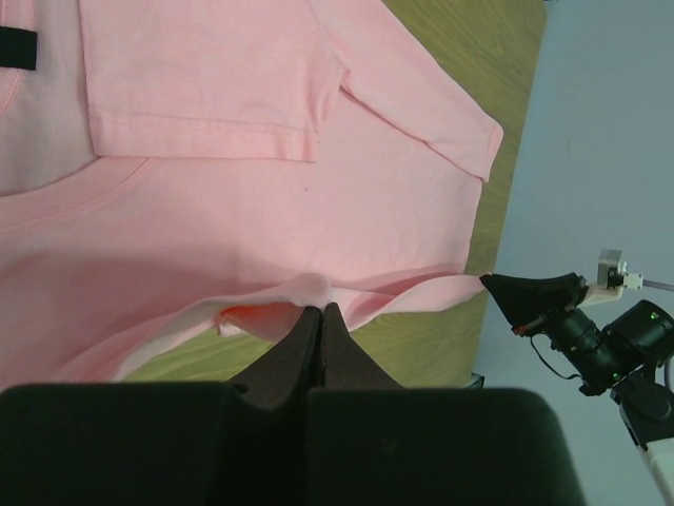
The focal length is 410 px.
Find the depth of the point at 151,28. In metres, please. approximately 0.21m
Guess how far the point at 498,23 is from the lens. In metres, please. approximately 0.58m
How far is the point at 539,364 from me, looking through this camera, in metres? approximately 0.80m
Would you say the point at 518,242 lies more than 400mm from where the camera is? yep
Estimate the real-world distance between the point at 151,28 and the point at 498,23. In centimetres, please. approximately 53cm
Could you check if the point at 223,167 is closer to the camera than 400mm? yep
